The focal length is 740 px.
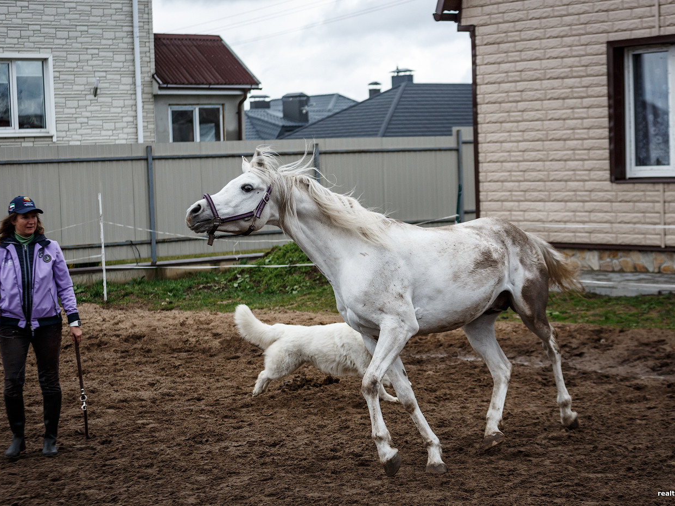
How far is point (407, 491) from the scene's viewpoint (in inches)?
181

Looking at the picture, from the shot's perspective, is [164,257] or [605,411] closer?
[605,411]

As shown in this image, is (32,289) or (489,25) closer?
(32,289)

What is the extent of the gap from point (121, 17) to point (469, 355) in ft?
44.1

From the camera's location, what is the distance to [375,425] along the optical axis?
4954 millimetres

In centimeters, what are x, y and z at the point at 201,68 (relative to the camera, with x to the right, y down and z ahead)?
(-361, -488, 1964)

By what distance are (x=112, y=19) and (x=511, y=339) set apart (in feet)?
44.3

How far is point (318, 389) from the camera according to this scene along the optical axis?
7448 mm

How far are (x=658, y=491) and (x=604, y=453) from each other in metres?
0.77

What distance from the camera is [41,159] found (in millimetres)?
13493

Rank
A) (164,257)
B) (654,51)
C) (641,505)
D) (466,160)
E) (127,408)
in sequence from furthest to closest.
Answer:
(466,160)
(164,257)
(654,51)
(127,408)
(641,505)

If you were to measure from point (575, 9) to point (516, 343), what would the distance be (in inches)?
219

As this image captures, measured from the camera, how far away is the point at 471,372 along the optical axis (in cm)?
769

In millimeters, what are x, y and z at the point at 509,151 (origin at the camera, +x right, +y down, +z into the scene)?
(2764, -1636, 11859)

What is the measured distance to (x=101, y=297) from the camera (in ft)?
41.6

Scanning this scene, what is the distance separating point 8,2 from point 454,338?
44.0 feet

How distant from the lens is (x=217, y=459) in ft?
17.6

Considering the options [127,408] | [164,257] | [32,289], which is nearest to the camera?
[32,289]

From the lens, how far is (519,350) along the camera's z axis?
8.35 metres

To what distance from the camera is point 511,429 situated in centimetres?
589

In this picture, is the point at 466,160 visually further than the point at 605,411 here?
Yes

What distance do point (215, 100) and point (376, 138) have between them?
6.07 m

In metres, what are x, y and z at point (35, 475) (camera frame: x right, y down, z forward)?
(-2.06, 1.52, 5.09)
